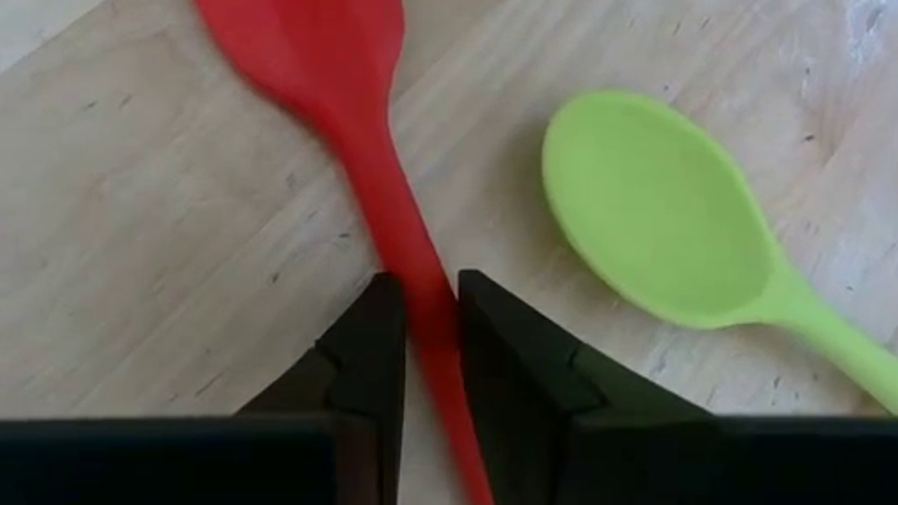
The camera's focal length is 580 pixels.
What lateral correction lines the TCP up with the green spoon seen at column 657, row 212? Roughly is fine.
5 cm right.

